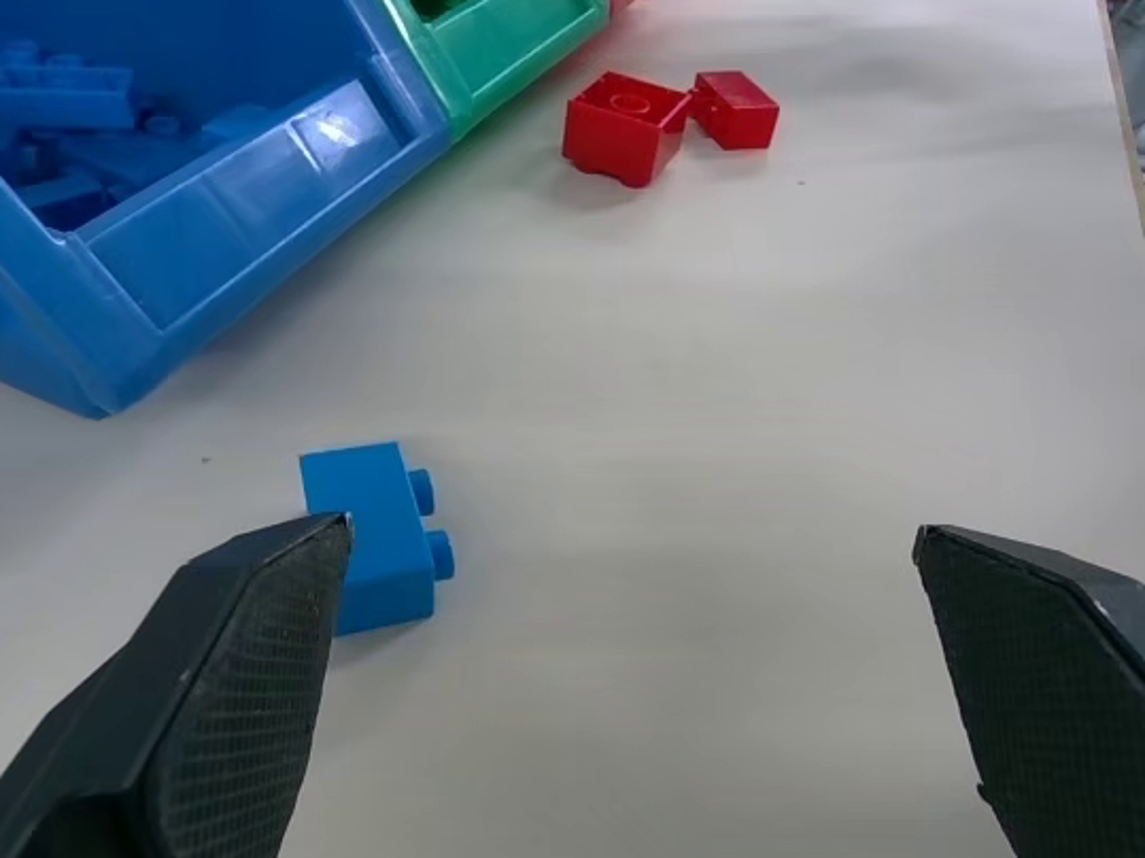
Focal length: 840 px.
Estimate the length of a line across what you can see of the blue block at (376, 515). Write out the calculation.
Actual size ≈ 3.5 cm
Edges: (359, 446), (403, 623)
Size in the image = √((403 - 359)² + (623 - 446)²) = 182 px
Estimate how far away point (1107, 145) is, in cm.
33.6
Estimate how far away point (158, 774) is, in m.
0.058
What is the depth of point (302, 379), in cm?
19.6
